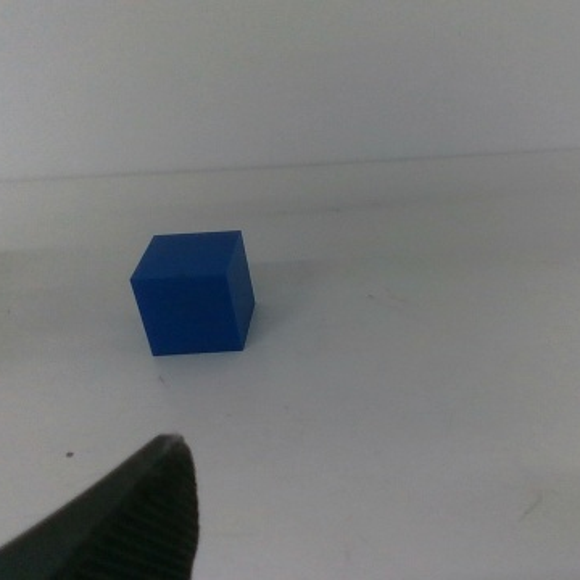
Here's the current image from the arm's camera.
range to the blue cube from gripper tips (centimeters) = 28.8
